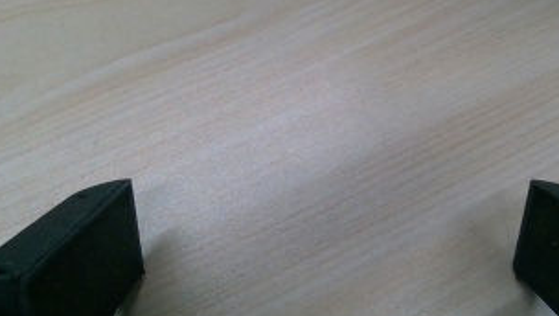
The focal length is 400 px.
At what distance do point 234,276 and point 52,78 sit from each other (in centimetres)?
9.7

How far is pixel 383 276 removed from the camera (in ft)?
0.359

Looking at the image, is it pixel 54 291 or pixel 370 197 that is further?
pixel 370 197

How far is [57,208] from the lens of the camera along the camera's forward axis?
0.253 ft

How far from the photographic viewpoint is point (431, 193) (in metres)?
0.120

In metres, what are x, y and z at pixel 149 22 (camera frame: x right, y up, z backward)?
(-0.049, 0.051, -0.156)

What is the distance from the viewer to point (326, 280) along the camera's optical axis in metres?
0.109

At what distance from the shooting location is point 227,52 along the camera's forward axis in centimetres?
14.8

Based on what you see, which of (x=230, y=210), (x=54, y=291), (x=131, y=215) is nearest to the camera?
(x=54, y=291)

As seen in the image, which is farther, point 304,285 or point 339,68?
point 339,68

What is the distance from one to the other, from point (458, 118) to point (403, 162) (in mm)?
27

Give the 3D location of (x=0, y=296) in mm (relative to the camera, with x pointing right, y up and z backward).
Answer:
(-39, -20, -56)

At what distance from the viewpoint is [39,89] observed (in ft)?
0.466

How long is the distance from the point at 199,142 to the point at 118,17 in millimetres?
67

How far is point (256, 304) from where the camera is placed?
0.349ft

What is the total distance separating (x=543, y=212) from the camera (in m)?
0.079

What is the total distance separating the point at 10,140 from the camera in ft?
0.433

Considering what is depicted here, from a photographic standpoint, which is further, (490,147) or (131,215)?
(490,147)

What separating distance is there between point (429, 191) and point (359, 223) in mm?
24

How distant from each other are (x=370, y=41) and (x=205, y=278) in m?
0.103

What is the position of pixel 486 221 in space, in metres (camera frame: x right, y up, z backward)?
(0.062, -0.019, -0.116)

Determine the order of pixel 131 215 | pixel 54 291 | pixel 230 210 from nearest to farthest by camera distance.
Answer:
pixel 54 291, pixel 131 215, pixel 230 210

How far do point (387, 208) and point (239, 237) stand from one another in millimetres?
45
